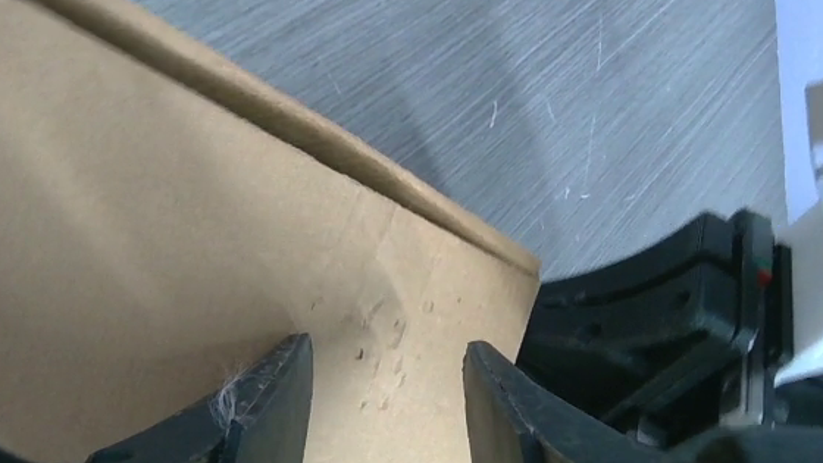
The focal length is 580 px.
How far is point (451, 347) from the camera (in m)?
0.181
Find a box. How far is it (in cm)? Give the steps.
Pixel: (140, 216)
Edges: (89, 452), (273, 90)
Size in the image = √((273 - 89)² + (452 - 90)²) = 406 px
Actual size ≈ 8.5 cm
Distance = focal length · actual size / size in the image = 580 · 8.5 / 406 = 12.1 cm
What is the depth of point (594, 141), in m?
0.317
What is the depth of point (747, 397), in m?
0.161
